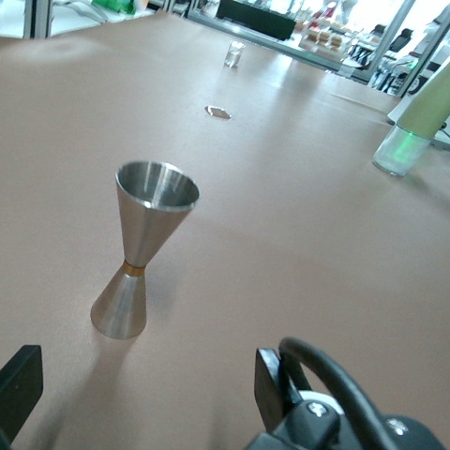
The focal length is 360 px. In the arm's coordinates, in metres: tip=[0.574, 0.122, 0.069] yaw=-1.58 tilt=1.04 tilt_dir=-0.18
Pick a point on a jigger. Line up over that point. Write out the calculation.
Jigger: at (157, 194)
Where the gripper would land: (121, 434)
Gap right in the image ~ -0.007 m, after correcting for the viewing angle (in raw pixels, the point is right of the landing spot)
Gap up in the image ~ 0.092 m
Image right, in the arm's axes = (cos(yaw), sin(yaw)) = (cos(-1.58), sin(-1.58)) = (-0.009, -1.000)
Image up, in the arm's axes = (-sin(yaw), cos(yaw)) = (1.000, -0.009)
Move = gap right * image right + gap up * image up = -0.007 * (-0.009, -1.000) + 0.092 * (1.000, -0.009) = (0.092, 0.006) m
Target = tip + move = (0.574, 0.122) + (0.092, 0.006) = (0.666, 0.128) m
Distance to move = sqrt(0.092**2 + 0.006**2) = 0.092 m
Already lined up (within 0.02 m)? 0.092 >= 0.02, so no
